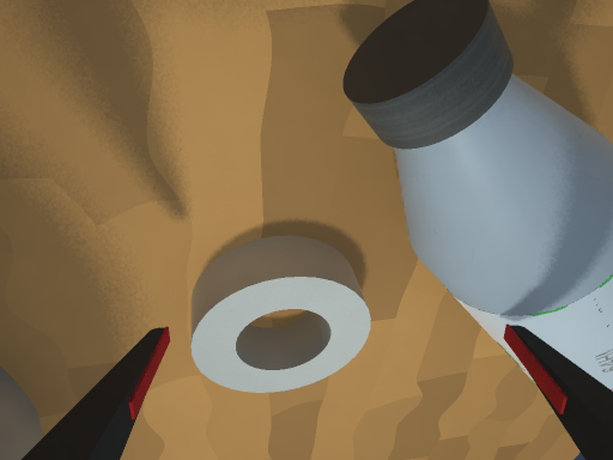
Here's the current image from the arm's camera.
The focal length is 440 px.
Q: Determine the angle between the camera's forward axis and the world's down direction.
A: 41 deg
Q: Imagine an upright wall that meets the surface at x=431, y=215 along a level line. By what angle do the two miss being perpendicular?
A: 61 deg
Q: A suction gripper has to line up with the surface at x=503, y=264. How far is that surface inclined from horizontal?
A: 33 deg
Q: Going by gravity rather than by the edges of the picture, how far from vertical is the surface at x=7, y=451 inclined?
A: 16 deg
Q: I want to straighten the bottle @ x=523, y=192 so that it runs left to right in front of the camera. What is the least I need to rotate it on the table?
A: 52 deg
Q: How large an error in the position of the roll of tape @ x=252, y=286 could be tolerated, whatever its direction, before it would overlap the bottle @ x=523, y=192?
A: 0.024 meters
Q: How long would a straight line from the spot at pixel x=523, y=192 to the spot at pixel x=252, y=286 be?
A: 0.075 meters
